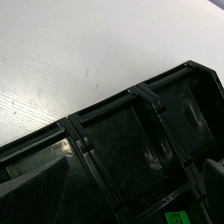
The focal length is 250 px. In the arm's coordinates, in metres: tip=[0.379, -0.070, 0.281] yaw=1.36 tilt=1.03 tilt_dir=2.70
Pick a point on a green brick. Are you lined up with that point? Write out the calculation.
Green brick: pixel (178, 223)
Spot straight below the gripper: (89, 160)
Offset right in the picture ≈ 0.165 m
Offset up in the picture ≈ -0.108 m
Picture right, in the arm's axes = (cos(yaw), sin(yaw)) = (cos(1.36), sin(1.36)) = (0.209, 0.978)
Picture up, in the arm's axes = (-sin(yaw), cos(yaw)) = (-0.978, 0.209)
Move = offset right × picture right + offset up × picture up = 0.165 × (0.209, 0.978) + (-0.108) × (-0.978, 0.209) = (0.140, 0.139) m
Target = tip + move = (0.379, -0.070) + (0.140, 0.139) = (0.519, 0.069) m
Length of the move = √(0.140² + 0.139²) = 0.197 m
Lined up (within 0.02 m)? 0.197 ≥ 0.02, so no
